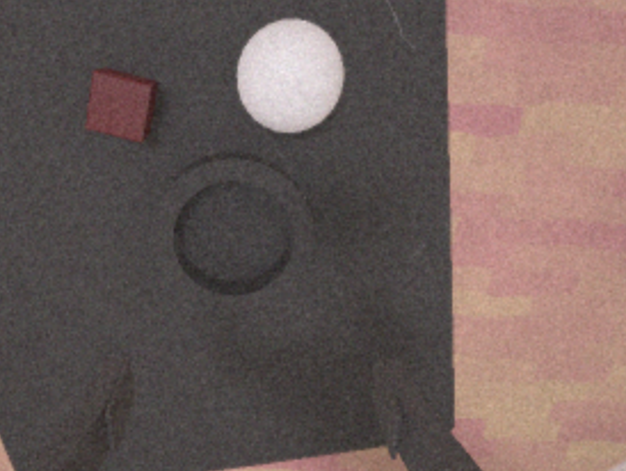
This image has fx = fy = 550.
When you look at this picture and think about how far things are from the camera, which would you say is nearer, the surface at (300, 177) or the cube @ (122, 104)? Tell me briefly.

Of the surface at (300, 177) and the cube @ (122, 104), the shallower in depth is the cube @ (122, 104).

How far off is the ball @ (291, 76) from whoever took this picture? Tell me briefly.

The distance between the lens and the ball @ (291, 76) is 28.0 cm.

Work out how far the surface at (126, 266) is from the camera's viewpoint. Tell me briefly.

The range from the camera to the surface at (126, 266) is 36.0 cm.

